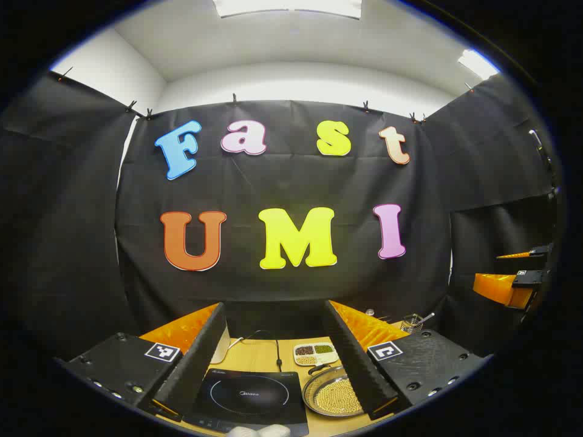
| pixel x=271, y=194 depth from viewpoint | 813 millimetres. |
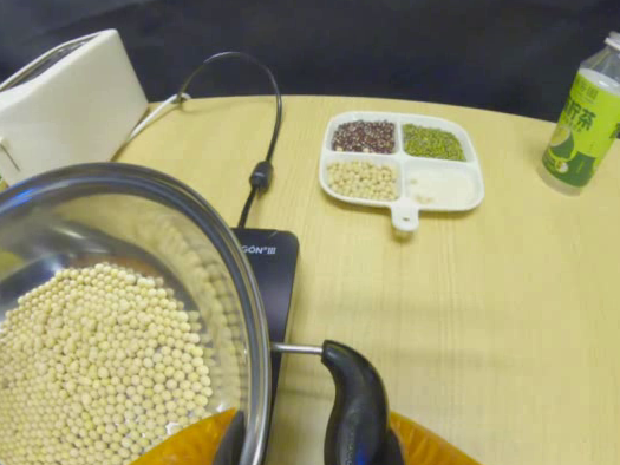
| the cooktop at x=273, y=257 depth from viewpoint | 237 millimetres. |
